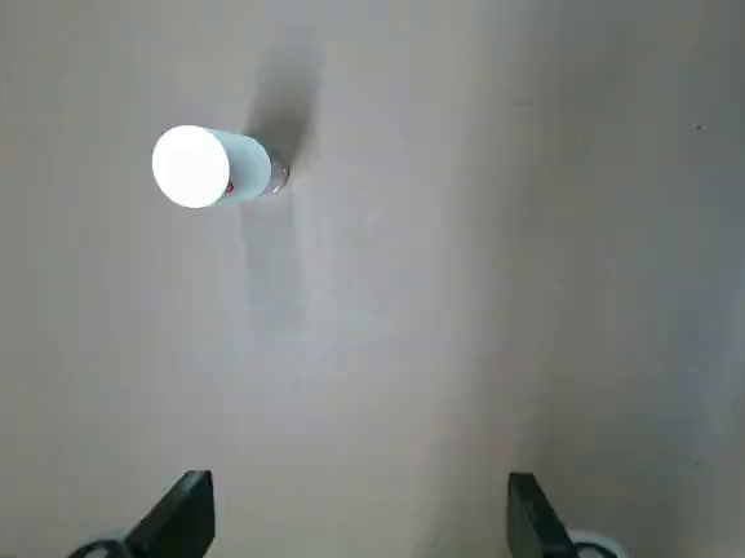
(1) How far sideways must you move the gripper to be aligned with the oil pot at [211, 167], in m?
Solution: left by 0.130 m
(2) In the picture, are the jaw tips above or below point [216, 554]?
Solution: above
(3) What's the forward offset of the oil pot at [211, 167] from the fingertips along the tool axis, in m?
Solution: 0.232 m
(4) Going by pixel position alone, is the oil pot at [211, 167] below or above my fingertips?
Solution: above
